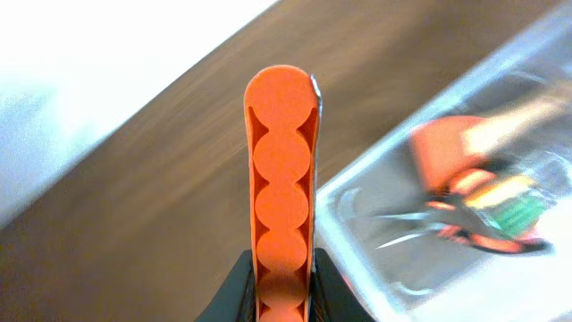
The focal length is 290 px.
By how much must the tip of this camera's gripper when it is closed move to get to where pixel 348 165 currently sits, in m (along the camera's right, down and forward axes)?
(0.079, -0.029, 0.274)

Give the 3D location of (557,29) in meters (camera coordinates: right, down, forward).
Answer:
(0.313, -0.153, 0.333)

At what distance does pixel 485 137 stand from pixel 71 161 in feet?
1.888

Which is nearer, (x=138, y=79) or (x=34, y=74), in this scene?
(x=34, y=74)

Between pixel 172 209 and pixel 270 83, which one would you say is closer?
pixel 270 83

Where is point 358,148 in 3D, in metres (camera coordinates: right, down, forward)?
(0.091, -0.017, 0.368)

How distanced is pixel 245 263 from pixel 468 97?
367mm

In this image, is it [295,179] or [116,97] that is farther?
[116,97]

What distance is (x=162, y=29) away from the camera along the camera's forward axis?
1.124 feet

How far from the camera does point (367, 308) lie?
349mm

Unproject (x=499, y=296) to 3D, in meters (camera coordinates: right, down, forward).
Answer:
(0.239, 0.151, 0.323)

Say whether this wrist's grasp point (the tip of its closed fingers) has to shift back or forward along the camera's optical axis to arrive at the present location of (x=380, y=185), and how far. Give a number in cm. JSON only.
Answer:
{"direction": "forward", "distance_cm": 26.3}

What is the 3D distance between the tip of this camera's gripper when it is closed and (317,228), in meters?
0.282

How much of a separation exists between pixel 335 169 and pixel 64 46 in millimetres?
323

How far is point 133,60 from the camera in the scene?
0.356 metres

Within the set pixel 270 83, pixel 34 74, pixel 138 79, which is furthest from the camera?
pixel 138 79

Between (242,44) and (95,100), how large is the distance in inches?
8.24

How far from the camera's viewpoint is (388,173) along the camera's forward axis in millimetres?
358

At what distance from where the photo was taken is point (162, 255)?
41.1cm

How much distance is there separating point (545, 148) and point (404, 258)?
0.201 meters

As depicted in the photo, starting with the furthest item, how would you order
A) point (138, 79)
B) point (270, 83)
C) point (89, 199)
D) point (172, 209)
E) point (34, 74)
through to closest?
point (89, 199), point (172, 209), point (138, 79), point (34, 74), point (270, 83)

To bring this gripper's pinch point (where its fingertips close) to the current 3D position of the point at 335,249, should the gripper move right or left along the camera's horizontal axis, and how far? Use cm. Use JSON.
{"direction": "right", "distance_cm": 6.2}

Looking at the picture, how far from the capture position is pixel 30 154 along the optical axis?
0.380 meters

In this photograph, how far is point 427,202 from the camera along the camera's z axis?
1.134 ft

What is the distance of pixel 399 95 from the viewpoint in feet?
1.194

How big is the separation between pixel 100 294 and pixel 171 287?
118mm

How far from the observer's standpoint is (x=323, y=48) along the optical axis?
1.277 ft
